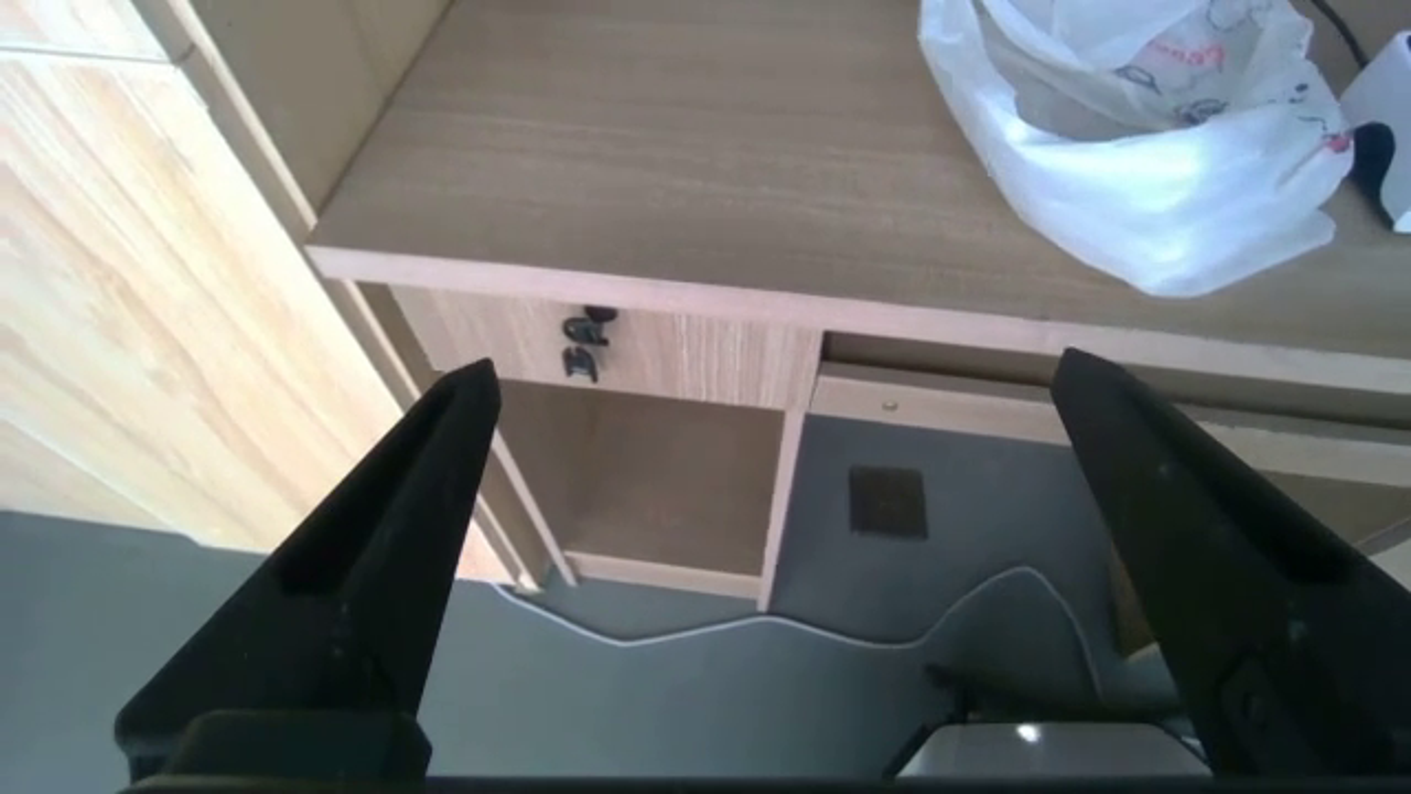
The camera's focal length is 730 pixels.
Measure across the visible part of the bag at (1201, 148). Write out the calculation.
Physical size ~ 20.7 cm
Edges: (975, 148), (1350, 148)
Size in the image = 1350 - 975 = 375 px
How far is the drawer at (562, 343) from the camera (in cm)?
50.2
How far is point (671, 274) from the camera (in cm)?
41.3
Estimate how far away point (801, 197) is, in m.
0.450
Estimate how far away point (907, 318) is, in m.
0.411
